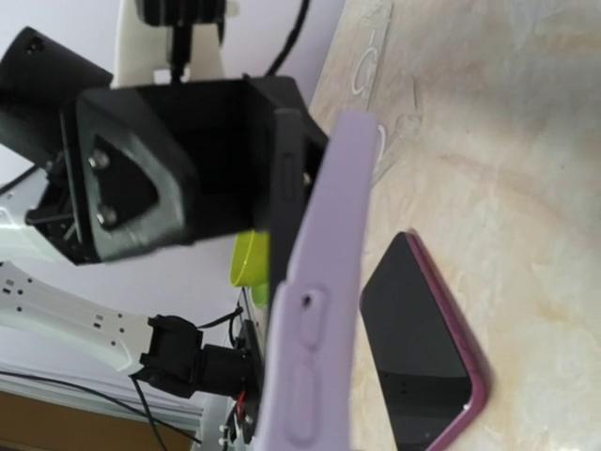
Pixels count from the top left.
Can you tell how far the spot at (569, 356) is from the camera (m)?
0.173 m.
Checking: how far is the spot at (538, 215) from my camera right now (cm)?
21.1 cm.
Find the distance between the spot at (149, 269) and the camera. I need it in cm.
77.6 cm.
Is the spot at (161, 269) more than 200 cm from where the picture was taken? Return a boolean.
False
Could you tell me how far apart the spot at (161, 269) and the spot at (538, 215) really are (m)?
0.665 m.
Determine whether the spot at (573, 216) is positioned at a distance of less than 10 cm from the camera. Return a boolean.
False
